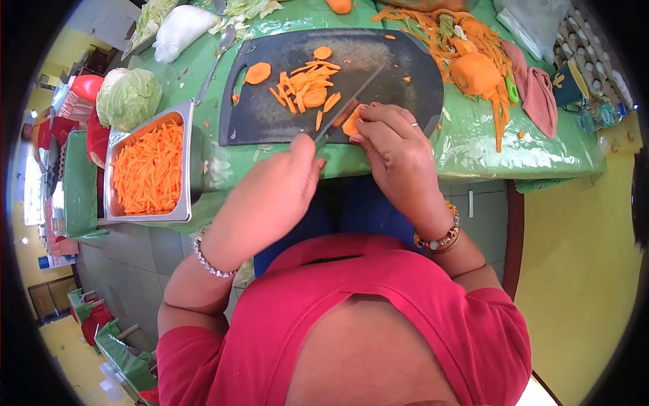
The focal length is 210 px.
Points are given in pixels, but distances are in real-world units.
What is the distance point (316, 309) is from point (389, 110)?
0.665ft

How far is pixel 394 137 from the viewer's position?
7.23 inches

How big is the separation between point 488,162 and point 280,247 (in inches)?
14.72

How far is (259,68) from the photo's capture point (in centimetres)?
24.9

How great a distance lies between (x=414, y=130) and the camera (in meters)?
0.184

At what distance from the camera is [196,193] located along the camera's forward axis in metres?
0.268

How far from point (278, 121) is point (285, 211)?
0.462 feet

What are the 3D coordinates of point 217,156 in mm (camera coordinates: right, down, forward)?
(-175, -69, 278)

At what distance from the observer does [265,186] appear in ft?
0.548

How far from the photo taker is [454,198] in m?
0.931

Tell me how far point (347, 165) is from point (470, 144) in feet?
0.585

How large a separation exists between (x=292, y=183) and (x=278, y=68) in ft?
0.647

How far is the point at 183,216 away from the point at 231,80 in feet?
0.721

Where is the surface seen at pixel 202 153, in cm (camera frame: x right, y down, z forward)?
(-20.2, -7.4, 27.2)

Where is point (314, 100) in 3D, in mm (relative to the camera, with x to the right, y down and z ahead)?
(-23, -128, 243)

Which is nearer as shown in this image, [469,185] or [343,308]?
[343,308]

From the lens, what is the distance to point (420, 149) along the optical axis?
7.00 inches

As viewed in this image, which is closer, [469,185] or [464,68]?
[464,68]

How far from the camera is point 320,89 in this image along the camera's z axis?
244mm

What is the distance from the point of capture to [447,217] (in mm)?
233
